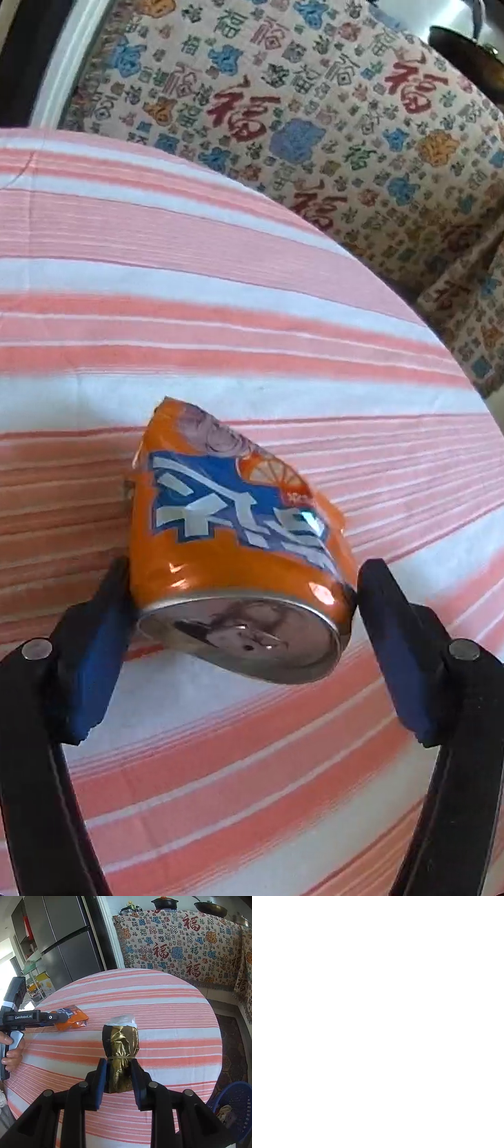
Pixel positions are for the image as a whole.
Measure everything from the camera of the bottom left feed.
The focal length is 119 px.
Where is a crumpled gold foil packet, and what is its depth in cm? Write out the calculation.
Location: (119, 1039)
Endpoints: (105, 1054), (137, 1053)
Span in the image = sqrt((137 - 105)^2 + (1054 - 1053)^2) = 32 px
True span ≈ 3.1 cm
Distance from the camera = focal length * true span / span in the image = 119 * 3.1 / 32 = 11.5 cm
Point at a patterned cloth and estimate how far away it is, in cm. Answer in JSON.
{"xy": [178, 944], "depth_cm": 53.8}
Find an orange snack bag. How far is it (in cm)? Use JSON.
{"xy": [73, 1020], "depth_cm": 19.8}
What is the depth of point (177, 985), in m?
0.30
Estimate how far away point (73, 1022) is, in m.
0.20
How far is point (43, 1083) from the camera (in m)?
0.17
